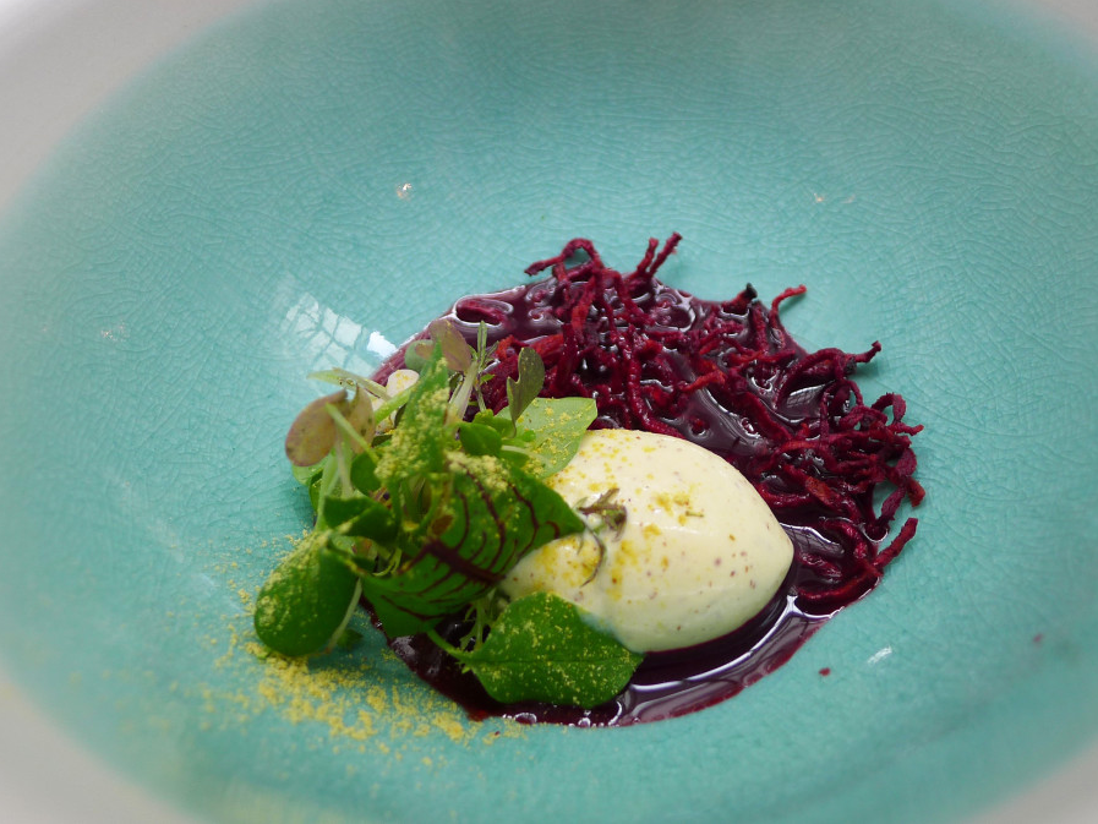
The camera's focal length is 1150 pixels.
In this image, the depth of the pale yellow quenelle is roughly 20.7 centimetres.
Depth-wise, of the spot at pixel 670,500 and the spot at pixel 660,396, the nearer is the spot at pixel 670,500.
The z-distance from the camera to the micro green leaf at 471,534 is 18.9 centimetres.
